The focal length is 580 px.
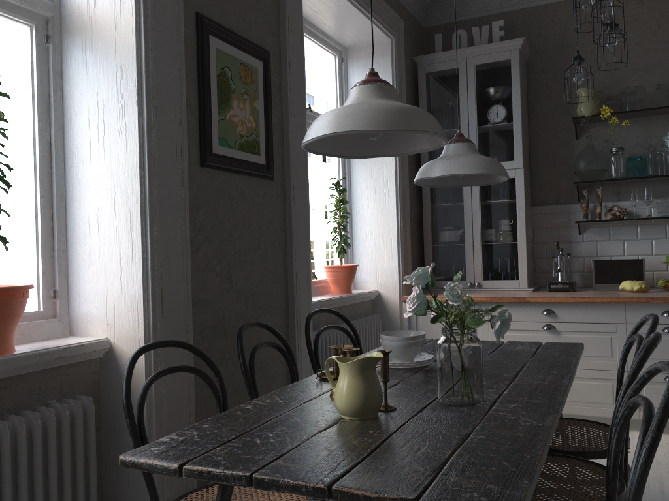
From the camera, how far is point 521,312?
3911 millimetres

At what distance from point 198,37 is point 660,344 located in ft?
10.3

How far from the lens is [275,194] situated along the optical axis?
2.79 m

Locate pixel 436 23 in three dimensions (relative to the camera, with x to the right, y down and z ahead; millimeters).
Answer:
(670, -1968, 5016)

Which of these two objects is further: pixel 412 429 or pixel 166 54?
pixel 166 54

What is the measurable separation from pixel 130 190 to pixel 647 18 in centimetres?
408

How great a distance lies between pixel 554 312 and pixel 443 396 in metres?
2.40

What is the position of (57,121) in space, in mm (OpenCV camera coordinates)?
(-1112, -477, 2129)

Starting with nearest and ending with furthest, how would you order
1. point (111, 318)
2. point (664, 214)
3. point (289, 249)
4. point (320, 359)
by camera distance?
point (111, 318)
point (289, 249)
point (320, 359)
point (664, 214)

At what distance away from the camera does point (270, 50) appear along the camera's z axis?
110 inches

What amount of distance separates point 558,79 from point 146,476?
13.8 ft

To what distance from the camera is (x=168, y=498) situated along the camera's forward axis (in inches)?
80.1

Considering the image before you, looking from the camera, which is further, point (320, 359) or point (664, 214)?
point (664, 214)

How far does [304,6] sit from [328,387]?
2.66 metres

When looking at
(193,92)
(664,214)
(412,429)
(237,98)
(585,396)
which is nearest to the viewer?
(412,429)

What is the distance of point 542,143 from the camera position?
4.67m

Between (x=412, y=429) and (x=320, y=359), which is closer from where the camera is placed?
(x=412, y=429)

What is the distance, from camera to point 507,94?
14.4ft

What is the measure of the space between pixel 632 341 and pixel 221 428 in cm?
163

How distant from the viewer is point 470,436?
4.59ft

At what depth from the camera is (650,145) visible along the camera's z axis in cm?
432

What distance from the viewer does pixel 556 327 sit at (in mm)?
3814

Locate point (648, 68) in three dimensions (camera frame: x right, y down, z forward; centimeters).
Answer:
(217, -137, 435)
